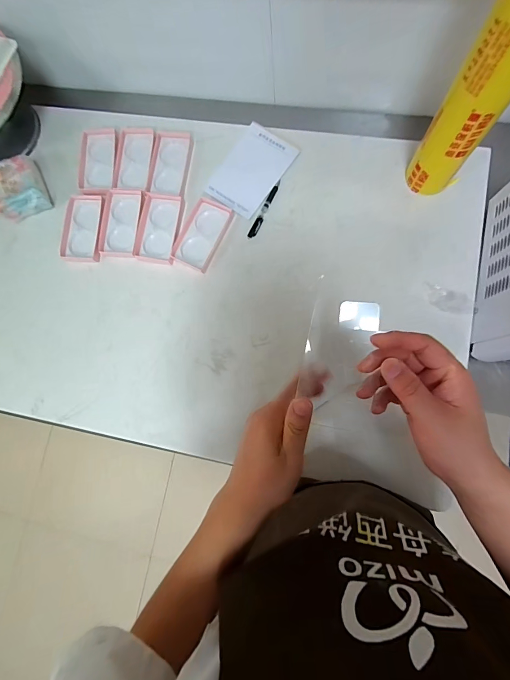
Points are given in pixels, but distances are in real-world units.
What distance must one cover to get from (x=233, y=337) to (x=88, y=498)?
1.79 metres

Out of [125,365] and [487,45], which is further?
[125,365]

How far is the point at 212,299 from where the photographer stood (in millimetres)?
686

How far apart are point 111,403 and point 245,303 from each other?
363 mm

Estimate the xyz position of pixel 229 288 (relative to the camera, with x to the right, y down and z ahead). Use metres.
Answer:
(-0.053, -0.109, 0.692)

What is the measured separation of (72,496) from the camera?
6.204 feet

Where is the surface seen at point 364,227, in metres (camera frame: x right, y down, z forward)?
(0.220, -0.225, 0.664)

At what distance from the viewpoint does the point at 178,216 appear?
2.327 feet

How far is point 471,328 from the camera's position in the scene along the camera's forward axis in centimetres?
62.6

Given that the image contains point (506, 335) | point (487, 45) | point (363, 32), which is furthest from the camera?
point (363, 32)

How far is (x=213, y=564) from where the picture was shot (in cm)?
30.0

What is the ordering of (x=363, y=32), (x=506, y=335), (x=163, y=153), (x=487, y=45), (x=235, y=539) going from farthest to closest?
(x=163, y=153), (x=363, y=32), (x=506, y=335), (x=487, y=45), (x=235, y=539)

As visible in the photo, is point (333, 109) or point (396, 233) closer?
point (396, 233)

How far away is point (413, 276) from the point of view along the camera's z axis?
651 millimetres

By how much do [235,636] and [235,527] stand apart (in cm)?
9.2

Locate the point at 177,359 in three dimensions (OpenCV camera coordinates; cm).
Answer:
(-16.1, 4.1, 68.3)

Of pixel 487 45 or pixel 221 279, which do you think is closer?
pixel 487 45

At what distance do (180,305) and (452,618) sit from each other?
0.60 meters

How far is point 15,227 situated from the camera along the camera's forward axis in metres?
0.78

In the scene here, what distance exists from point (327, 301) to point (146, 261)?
1.272 feet

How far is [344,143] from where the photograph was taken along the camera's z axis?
2.281ft

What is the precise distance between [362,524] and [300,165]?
668 mm

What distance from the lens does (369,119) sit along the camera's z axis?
28.43 inches
